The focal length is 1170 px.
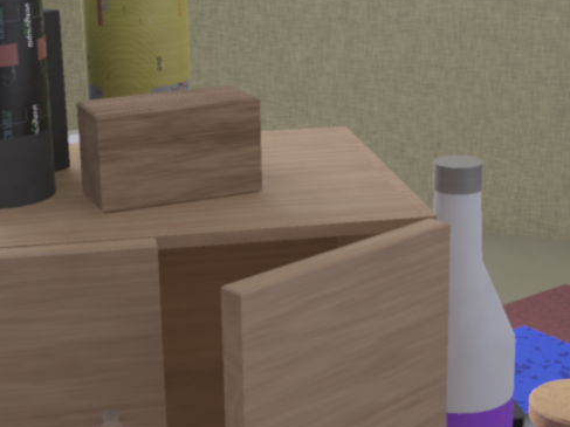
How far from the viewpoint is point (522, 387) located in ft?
3.63

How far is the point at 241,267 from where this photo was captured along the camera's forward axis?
83.5 cm

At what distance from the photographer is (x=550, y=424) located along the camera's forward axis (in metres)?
0.80

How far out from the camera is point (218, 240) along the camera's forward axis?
1.981 feet

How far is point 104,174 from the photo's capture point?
2.057ft

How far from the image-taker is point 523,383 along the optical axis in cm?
111.5

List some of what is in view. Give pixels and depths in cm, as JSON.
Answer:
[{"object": "block", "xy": [170, 147], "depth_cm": 63.8}, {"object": "jar", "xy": [134, 14], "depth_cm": 69.1}]

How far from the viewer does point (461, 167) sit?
2.326 ft

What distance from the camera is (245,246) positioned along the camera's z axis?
0.83 m
